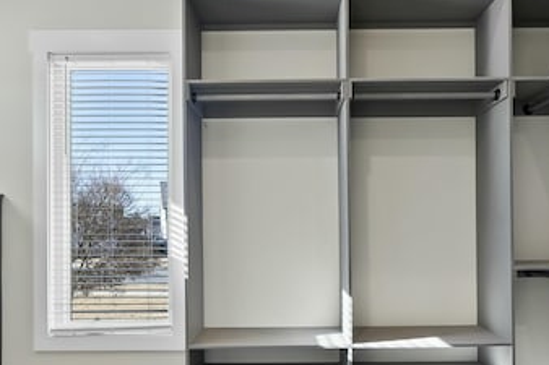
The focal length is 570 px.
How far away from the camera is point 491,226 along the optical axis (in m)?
2.94

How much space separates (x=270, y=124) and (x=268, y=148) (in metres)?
0.14

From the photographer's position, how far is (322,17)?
10.4ft

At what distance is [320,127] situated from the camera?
127 inches

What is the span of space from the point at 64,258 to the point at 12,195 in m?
0.47

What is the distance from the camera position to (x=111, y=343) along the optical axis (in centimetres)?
320

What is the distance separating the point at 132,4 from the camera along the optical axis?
11.0 ft

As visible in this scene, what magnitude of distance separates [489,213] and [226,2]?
176 centimetres

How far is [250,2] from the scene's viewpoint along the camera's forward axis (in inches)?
118

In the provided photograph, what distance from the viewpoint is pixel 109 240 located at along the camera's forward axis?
327cm

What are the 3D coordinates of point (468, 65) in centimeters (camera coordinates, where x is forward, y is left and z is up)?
(326, -111, 66)

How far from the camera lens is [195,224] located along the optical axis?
9.88 feet

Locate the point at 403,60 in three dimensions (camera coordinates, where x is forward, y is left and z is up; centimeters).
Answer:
(328, -74, 69)

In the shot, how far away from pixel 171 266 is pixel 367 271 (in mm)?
1126

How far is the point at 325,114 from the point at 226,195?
2.36ft

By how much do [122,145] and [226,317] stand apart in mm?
1160

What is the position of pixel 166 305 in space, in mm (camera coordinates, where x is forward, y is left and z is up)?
(3239, 624, -718)

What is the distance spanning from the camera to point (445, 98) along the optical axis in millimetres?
2928
